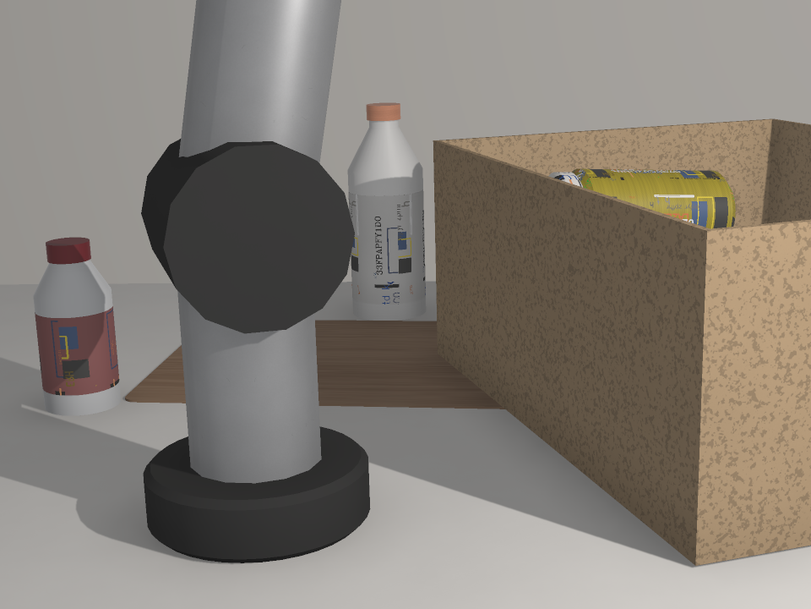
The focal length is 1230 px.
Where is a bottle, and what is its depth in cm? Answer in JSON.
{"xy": [387, 222], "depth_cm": 107.2}
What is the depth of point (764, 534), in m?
0.625
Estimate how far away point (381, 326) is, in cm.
106.9
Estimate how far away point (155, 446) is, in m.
0.805
